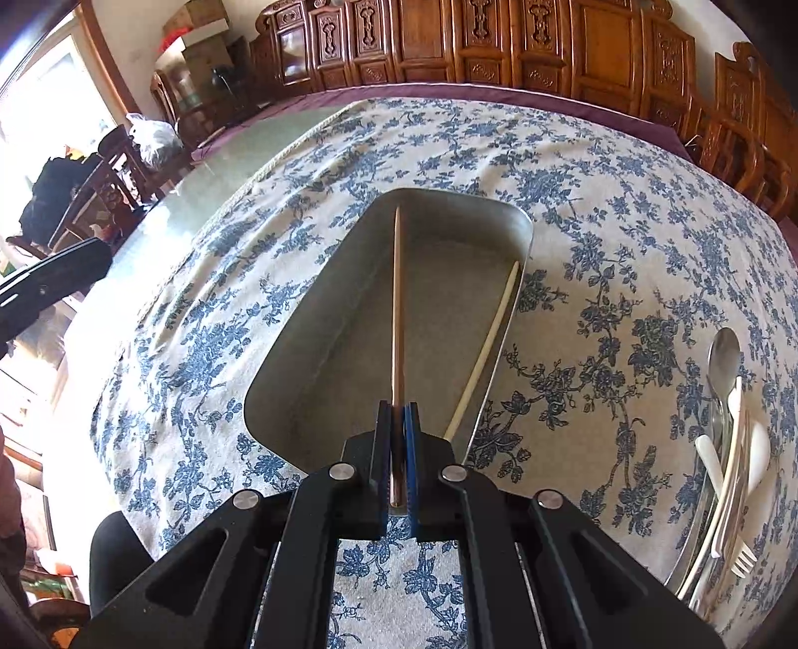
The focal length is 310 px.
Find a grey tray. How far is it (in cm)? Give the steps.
Pixel: (299, 319)
Edges: (299, 302), (493, 367)
Size in pixels = √((493 − 299)² + (367 − 302)²) = 205 px
Actual size ≈ 13.2 cm
Distance from the camera = focal length × actual size ÷ size in pixels = 310 × 13.2 ÷ 205 = 20.0 cm
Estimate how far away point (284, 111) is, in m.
1.032
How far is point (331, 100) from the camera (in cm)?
95.3
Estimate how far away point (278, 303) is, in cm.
26.0
